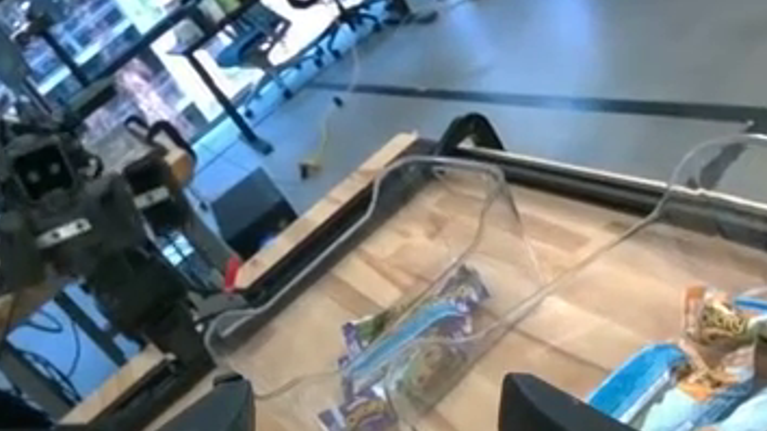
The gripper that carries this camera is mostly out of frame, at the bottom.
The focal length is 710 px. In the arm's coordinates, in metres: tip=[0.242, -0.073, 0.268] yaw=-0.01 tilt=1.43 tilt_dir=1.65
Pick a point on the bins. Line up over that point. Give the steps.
Bins: pixel (399, 358)
Where the gripper would land: below the picture
Offset right in the picture ~ -0.107 m
Offset up in the picture ~ 0.370 m
Picture right, in the arm's axes = (cos(yaw), sin(yaw)) = (cos(-0.01), sin(-0.01)) = (1.000, -0.010)
Picture up, in the arm's axes = (-sin(yaw), cos(yaw)) = (0.010, 1.000)
Move = offset right * picture right + offset up * picture up = -0.107 * (1.000, -0.010) + 0.370 * (0.010, 1.000) = (-0.103, 0.371) m
Target = tip + move = (0.242, -0.073) + (-0.103, 0.371) = (0.139, 0.298) m
Distance to move = sqrt((-0.103)**2 + 0.371**2) = 0.385 m
Lined up already (within 0.02 m)? 0.385 >= 0.02, so no
